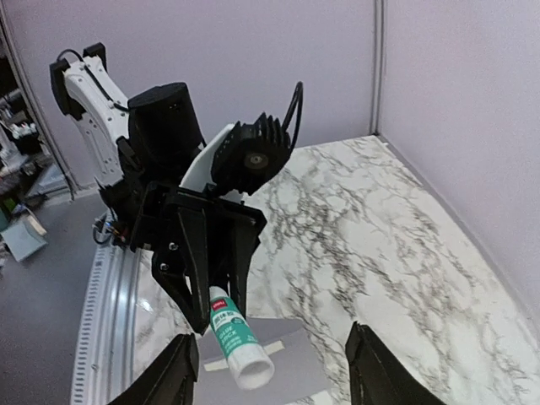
the stick at (234,337) forward separation from the jaw tips along the tool axis = 1.1 inches
the stick at (234,337) lateral offset from the gripper axis = Left by 0.6 inches
